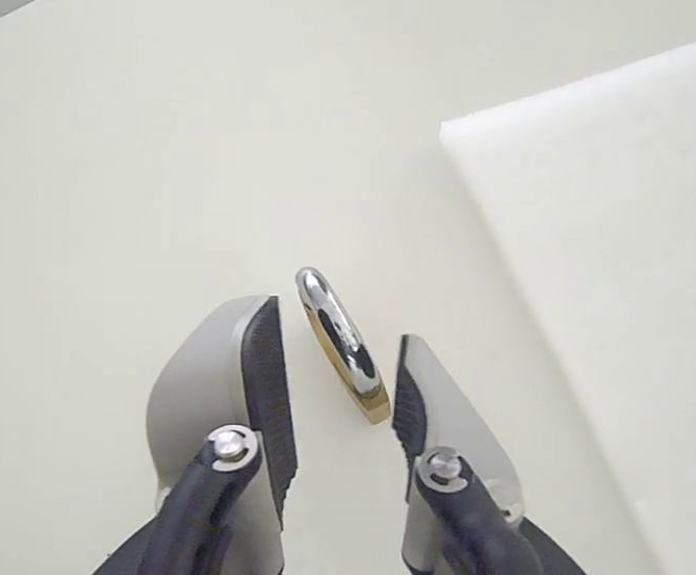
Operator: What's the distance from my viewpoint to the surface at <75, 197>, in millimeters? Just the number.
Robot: 214
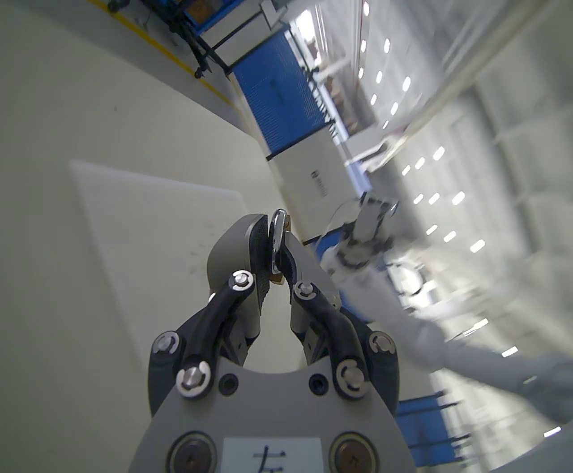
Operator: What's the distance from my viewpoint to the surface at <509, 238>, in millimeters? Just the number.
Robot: 4700
